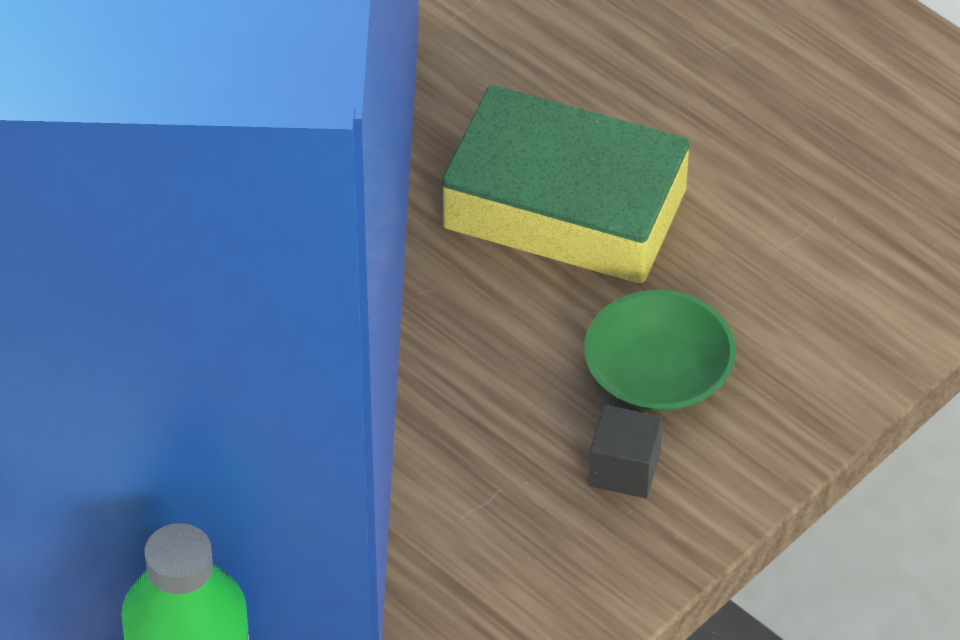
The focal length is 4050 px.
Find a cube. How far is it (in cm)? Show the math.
Location: (625, 451)
Endpoints: (616, 491), (633, 411)
Span in the image = √((633 - 616)² + (491 - 411)²) = 82 px
Physical span ≈ 4.1 cm
Distance from the camera = focal length × physical span / span in the image = 4050 × 4.1 / 82 = 202.5 cm
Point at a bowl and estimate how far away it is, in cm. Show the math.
Location: (660, 350)
Endpoints: (584, 350), (735, 350)
Span in the image = 735 - 584 = 151 px
Physical span ≈ 7.7 cm
Distance from the camera = focal length × physical span / span in the image = 4050 × 7.7 / 151 = 206.5 cm
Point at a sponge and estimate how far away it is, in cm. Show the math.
Location: (565, 183)
Endpoints: (456, 151), (674, 214)
Span in the image = √((674 - 456)² + (214 - 151)²) = 227 px
Physical span ≈ 11.9 cm
Distance from the camera = focal length × physical span / span in the image = 4050 × 11.9 / 227 = 212.3 cm
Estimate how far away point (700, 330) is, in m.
2.092
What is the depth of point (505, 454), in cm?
205.5
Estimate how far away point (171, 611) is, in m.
1.831
